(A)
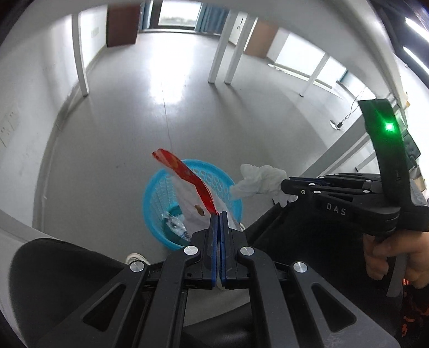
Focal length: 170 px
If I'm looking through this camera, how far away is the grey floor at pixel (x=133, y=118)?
888 mm
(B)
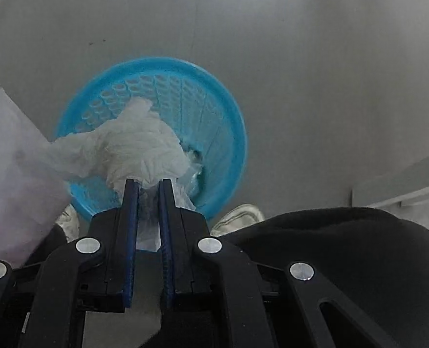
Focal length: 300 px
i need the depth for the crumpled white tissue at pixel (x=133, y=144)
136 mm
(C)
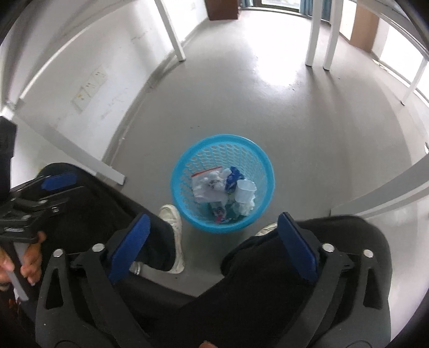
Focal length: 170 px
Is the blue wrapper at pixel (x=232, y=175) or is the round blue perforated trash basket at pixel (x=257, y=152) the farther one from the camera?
the blue wrapper
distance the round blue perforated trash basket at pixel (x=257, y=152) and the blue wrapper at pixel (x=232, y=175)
137 mm
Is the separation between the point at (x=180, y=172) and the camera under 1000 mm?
yes
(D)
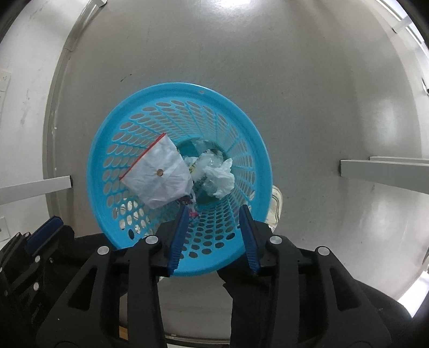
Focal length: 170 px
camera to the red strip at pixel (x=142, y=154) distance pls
302 mm
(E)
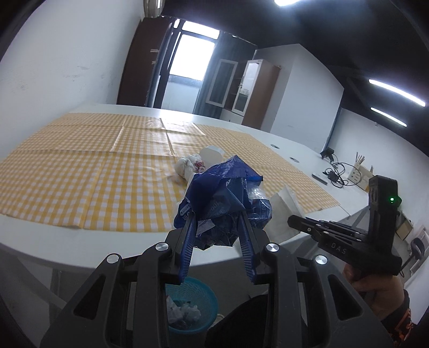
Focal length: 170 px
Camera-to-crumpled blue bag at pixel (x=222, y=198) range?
121 mm
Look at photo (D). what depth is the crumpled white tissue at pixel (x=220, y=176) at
364 mm
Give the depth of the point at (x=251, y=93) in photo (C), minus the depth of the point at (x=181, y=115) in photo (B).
303 mm
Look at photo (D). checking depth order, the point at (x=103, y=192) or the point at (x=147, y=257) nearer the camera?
the point at (x=147, y=257)
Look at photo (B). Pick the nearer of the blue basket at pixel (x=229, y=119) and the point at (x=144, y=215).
the point at (x=144, y=215)
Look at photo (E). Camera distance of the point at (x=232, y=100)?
3001 mm
